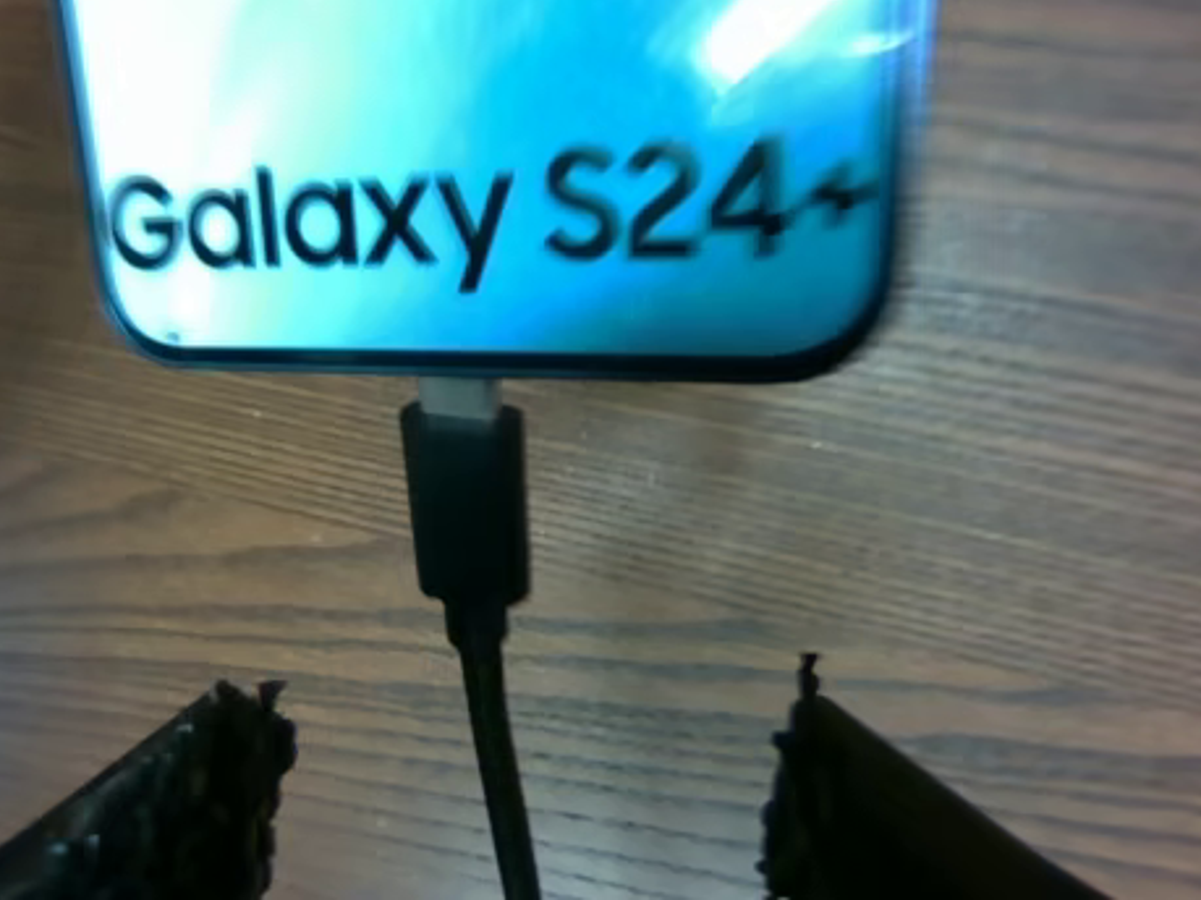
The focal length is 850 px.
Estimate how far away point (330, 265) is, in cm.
7.9
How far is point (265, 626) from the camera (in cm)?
25.7
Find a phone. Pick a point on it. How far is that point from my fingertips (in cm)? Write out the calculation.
Where the fingertips would meet: at (534, 737), depth ~ 9.5 cm
Phone: at (519, 166), depth ~ 7.2 cm
Forward = object depth - fingertip depth = 7.2 - 9.5 = -2.3 cm
Right of the fingertips ~ -0.1 cm
Down from the fingertips ~ -5.7 cm
Distance = sqrt(forward**2 + right**2 + down**2) = sqrt((-2.3)**2 + (-0.1)**2 + (-5.7)**2) = 6.1 cm
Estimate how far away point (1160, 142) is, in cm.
19.7
